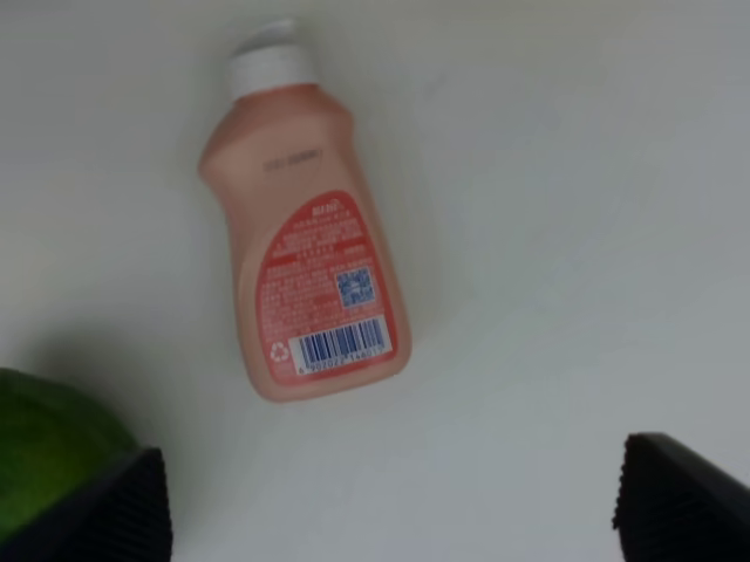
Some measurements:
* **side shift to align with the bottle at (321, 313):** left by 0.02 m
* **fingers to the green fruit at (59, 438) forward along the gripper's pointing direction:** 0.06 m
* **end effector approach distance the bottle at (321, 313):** 0.09 m
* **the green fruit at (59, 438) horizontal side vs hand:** left
